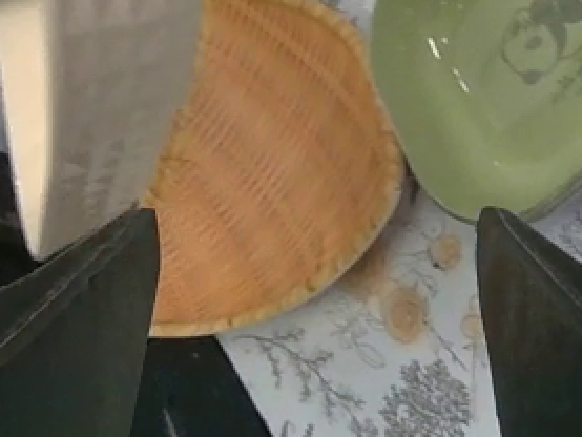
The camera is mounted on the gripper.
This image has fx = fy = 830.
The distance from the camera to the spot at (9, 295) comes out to 105 mm.
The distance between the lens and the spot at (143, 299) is 141 mm.
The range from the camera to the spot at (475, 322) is 386 mm.
